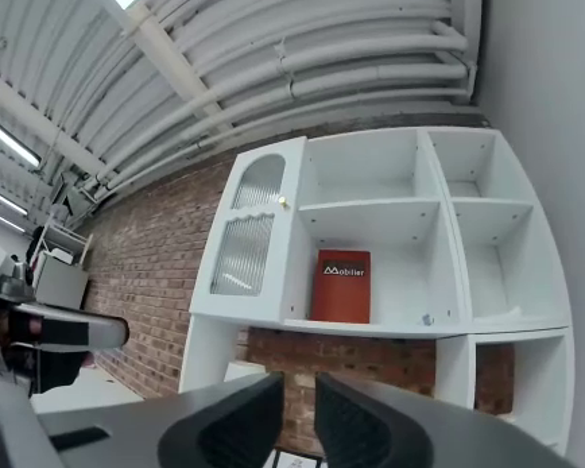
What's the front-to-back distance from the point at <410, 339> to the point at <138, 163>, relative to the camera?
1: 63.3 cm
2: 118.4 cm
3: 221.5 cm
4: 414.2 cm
2
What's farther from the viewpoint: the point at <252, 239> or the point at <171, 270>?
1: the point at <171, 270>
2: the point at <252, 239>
1
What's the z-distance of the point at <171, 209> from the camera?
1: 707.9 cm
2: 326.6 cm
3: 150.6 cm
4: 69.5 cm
3
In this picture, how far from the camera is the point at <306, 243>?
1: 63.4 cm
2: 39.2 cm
1
